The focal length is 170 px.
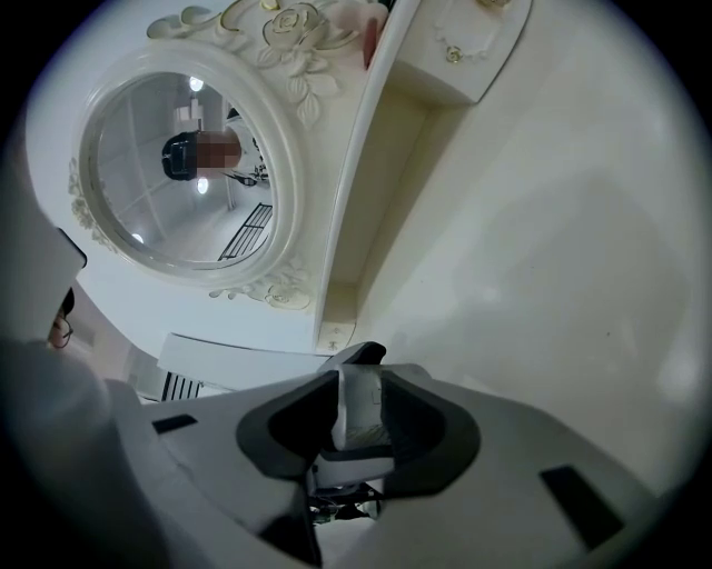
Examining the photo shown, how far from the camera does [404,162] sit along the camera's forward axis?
0.22m

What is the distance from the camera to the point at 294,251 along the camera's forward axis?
340mm

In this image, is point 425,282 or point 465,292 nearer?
point 465,292

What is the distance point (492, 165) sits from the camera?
0.291ft

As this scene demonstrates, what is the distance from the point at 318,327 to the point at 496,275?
0.32m

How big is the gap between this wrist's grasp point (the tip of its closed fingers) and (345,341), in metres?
0.33

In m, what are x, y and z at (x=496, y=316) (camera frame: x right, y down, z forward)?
(0.092, 0.021, 0.091)

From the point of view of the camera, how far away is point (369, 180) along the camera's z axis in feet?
0.80

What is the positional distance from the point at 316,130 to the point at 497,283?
0.27m

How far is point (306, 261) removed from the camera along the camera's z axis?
0.37 m

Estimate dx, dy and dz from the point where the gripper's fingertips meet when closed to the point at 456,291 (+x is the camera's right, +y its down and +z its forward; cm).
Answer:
(9.1, -4.7, 2.2)

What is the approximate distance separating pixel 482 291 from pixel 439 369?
0.264 feet

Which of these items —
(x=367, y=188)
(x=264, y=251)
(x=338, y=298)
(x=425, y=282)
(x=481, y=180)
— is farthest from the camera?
(x=338, y=298)

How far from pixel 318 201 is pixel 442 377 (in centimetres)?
29.8

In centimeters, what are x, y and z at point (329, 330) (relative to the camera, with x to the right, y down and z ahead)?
(-6.2, 10.5, 37.6)

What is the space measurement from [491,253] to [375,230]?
0.25 meters

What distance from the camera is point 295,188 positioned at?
22.6 cm

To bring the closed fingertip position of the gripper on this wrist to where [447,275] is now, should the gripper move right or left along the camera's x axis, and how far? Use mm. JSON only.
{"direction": "right", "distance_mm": 89}

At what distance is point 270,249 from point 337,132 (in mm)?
238

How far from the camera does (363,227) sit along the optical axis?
1.032 ft

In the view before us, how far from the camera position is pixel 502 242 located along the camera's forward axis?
0.09 meters

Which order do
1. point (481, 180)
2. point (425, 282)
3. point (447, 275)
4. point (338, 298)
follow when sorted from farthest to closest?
point (338, 298)
point (425, 282)
point (447, 275)
point (481, 180)

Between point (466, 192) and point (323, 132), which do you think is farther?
point (323, 132)

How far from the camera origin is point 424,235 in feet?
0.58

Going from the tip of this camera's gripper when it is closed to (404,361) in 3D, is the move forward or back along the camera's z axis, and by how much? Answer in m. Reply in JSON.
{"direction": "forward", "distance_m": 0.088}

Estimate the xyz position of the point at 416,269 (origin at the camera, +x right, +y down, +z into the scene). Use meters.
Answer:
(0.070, -0.018, 0.189)

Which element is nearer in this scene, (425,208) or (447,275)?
(447,275)
